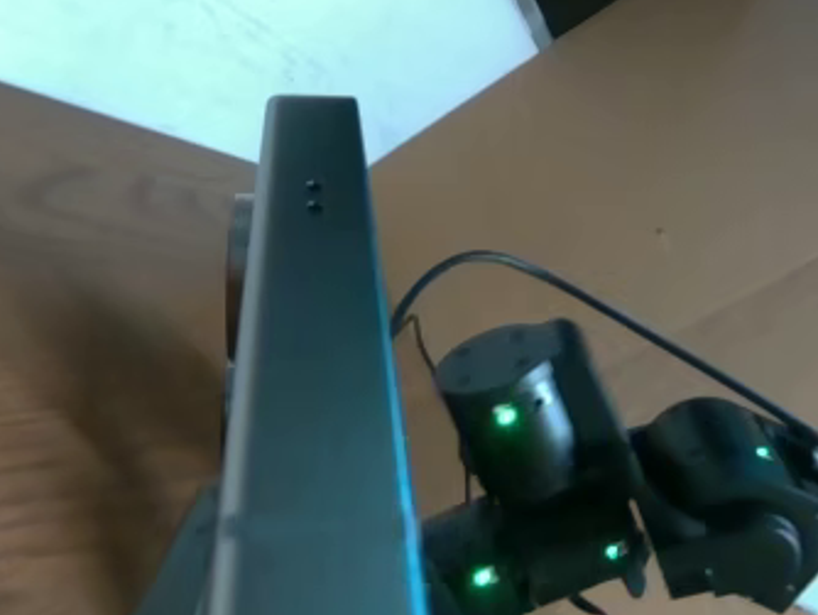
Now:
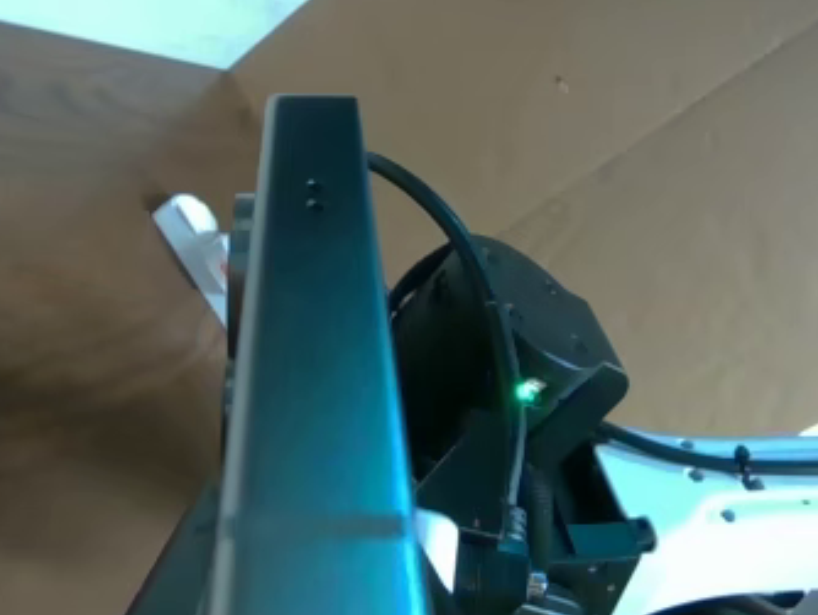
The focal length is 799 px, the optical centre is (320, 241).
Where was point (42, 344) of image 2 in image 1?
[155, 428]
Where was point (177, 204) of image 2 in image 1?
hidden
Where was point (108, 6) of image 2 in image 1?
[241, 124]
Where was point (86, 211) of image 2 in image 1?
[203, 309]
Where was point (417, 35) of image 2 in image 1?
[522, 175]
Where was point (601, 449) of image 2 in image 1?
moved
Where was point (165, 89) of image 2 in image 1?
hidden
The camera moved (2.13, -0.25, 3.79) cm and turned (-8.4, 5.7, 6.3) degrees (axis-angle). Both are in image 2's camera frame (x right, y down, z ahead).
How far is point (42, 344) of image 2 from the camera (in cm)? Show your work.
Match in image 1: (155, 428)
Lens distortion: small
With the camera's turn undone = (155, 428) rotated by (8.4, -5.7, -6.3) degrees = (91, 332)
Parallax in x = 91 − 42 = 49 px
Pixels from centre = 91 − 320 = -229 px
Depth = (focal length × move right − pixels from centre × move ahead) ÷ parallax = (799 × 2.13 − (-229) × 3.79) ÷ 49 = (1701.87 − (-867.91)) ÷ 49 = 2569.78 ÷ 49 = 52.4 cm
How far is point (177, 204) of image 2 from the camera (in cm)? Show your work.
Match in image 1: hidden, so can't triangulate
Depth ≈ 74.4 cm
